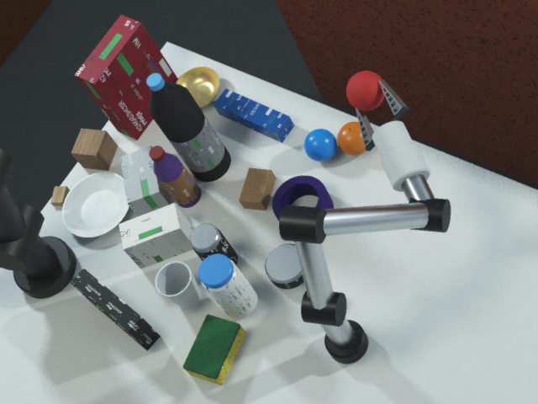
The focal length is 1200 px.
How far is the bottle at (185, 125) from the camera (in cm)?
240.0
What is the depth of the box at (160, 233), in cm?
245.0
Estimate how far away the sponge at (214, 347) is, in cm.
223.1
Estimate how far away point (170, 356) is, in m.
2.316
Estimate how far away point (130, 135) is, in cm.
259.9
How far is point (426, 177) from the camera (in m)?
2.127
